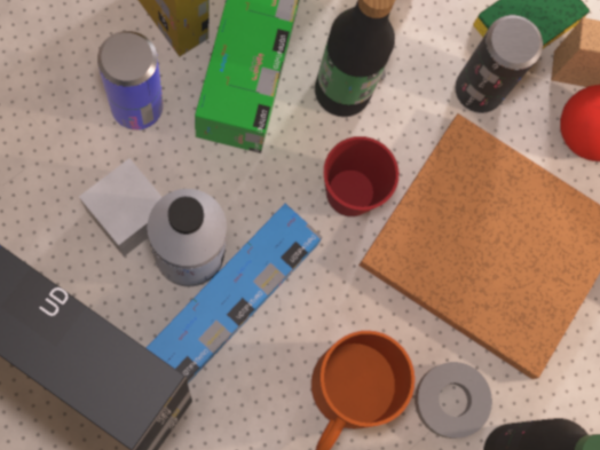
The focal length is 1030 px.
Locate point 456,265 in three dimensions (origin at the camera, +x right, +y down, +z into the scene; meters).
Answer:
(0.153, 0.039, 1.010)

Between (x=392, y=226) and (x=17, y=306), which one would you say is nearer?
(x=17, y=306)

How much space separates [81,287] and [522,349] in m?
0.429

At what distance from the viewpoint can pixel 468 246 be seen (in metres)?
1.015

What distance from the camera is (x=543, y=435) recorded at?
85.0 cm

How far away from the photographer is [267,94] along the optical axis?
38.69 inches

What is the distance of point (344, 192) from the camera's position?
103.6 cm

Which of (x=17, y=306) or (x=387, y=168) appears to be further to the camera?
(x=387, y=168)

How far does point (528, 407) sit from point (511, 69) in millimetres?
328

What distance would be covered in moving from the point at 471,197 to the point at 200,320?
294 mm

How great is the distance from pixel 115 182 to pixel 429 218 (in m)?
0.308

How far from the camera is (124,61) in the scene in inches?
35.82

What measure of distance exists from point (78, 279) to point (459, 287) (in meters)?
0.370

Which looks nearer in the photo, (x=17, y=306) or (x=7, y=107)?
(x=17, y=306)

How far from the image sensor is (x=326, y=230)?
103.0cm

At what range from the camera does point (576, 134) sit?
1.020 meters

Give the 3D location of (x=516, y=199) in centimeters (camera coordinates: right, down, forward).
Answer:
(21.6, -2.5, 103.0)

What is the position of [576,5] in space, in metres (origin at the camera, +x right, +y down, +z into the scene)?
(0.289, -0.230, 1.078)

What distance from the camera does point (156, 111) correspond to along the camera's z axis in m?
1.008

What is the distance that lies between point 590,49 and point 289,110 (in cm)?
30.3

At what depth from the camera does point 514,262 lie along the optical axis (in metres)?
1.016
